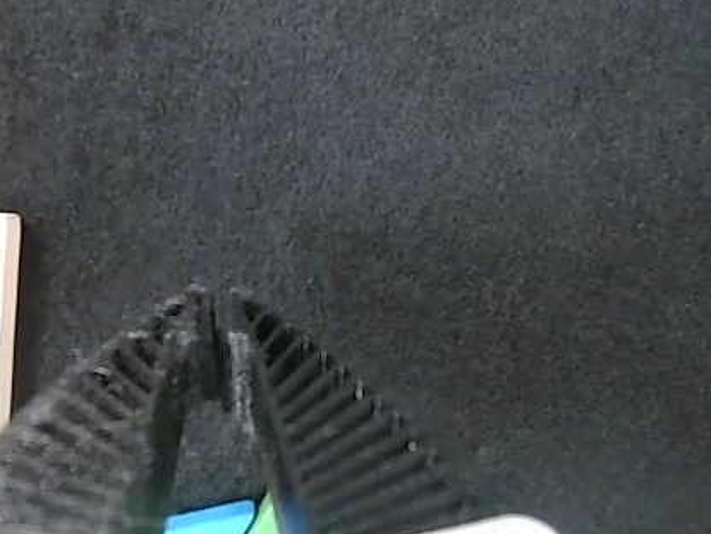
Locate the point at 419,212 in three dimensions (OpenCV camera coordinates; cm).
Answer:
(1.3, -1.1, 15.9)

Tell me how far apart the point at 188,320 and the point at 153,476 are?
0.031 meters

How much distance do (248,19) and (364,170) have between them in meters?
0.038

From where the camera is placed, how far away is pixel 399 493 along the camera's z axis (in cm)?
9.1

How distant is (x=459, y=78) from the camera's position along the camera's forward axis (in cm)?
15.7

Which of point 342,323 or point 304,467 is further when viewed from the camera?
point 342,323

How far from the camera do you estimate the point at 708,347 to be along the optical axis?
0.167 meters

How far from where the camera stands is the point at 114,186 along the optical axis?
15.1cm

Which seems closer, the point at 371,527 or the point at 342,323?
the point at 371,527

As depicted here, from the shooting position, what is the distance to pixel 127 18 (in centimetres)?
14.9

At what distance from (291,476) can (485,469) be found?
0.260ft

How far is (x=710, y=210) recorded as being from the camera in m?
0.165

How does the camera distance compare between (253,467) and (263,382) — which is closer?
(263,382)

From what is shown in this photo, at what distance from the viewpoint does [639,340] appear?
165 mm

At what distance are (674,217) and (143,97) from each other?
0.109 meters

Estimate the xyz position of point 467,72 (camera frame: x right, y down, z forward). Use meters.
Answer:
(0.023, -0.039, 0.158)

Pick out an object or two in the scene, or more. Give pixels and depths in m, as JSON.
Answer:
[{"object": "black cloth", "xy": [512, 67], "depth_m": 0.159}]

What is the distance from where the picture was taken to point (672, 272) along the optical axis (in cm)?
16.5
